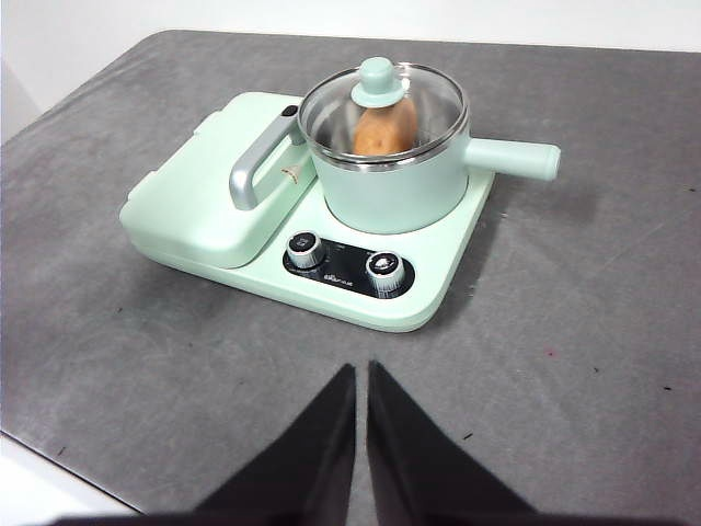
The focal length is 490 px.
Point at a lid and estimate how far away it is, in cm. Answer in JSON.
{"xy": [332, 109], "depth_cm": 47.6}
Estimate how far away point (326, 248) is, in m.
0.481
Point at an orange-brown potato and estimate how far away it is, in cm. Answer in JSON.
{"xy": [386, 130], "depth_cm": 45.3}
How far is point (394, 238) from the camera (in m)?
0.478
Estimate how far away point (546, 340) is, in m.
0.438
